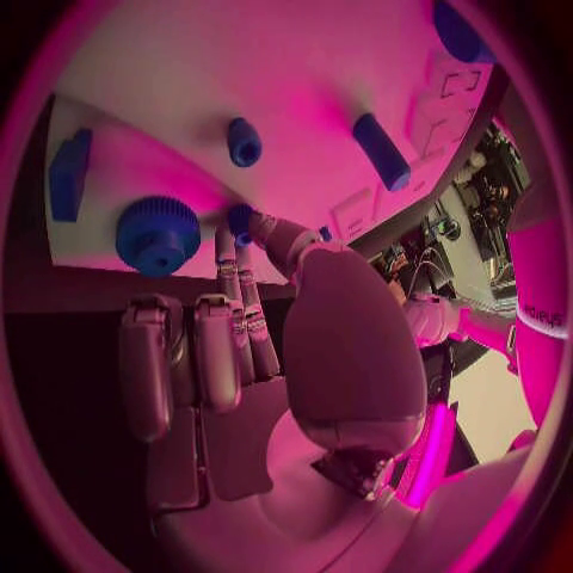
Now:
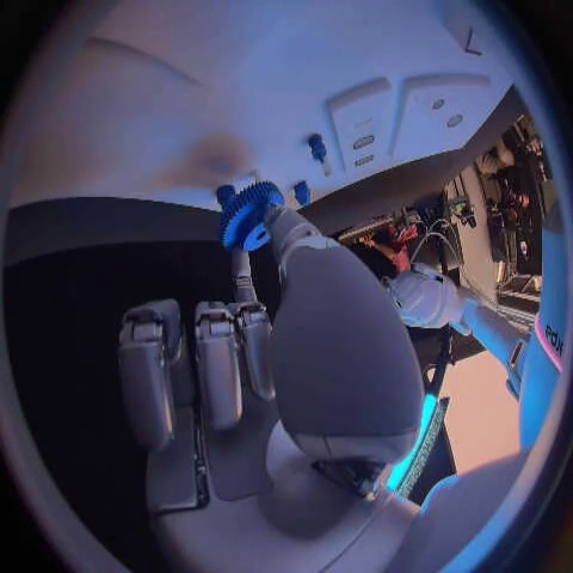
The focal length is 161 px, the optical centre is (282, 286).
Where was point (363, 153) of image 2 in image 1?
[355, 228]
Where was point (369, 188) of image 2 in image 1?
[360, 244]
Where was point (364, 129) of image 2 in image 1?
[356, 217]
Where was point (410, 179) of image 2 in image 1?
[391, 228]
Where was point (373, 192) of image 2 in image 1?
[363, 246]
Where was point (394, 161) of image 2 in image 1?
[378, 223]
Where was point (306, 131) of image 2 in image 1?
[317, 225]
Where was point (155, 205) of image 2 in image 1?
[203, 283]
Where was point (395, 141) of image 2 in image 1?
[377, 214]
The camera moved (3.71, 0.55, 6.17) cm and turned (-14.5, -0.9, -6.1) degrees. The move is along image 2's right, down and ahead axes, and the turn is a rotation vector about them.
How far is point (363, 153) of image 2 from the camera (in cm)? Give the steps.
In image 1: (355, 228)
Lens distortion: too large to triangulate
Depth ≈ 14.6 cm
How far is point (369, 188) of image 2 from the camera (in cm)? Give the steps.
In image 1: (360, 244)
Lens distortion: too large to triangulate
Depth ≈ 26.1 cm
